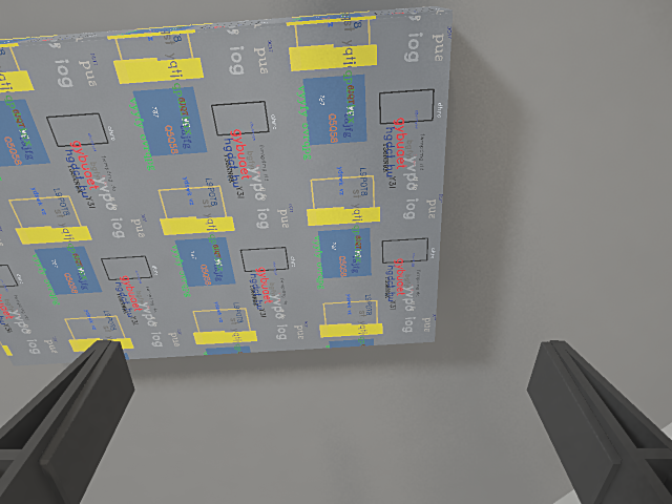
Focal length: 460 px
Looking at the image, does the book sit to the right of the end effector?
No.
Determine the vertical component, in the gripper camera image, of pixel (549, 50)'s offset from the gripper's pointing line. Use centimetres. Roughly is fine. Number only. Use signs: + is up.
5
I'm the arm. In my wrist camera, how far is pixel (250, 502) above or below where I'm pointing? Use centimetres. Roughly is fine. Number only. Use signs: + is up.
-29
fingertips to the book, forward component along the gripper's pointing direction only? Use centimetres. Roughly is fine. Number only.
11
Where does pixel (549, 50) sit laterally compared with the fingertips? Use centimetres. Roughly is fine. Number only. Count right as positive.
10
fingertips to pixel (511, 360) under 10 centimetres?
No.
What's the forward offset of pixel (250, 502) from the fingertips along the tool axis? Use centimetres. Roughly is fine. Number only.
14
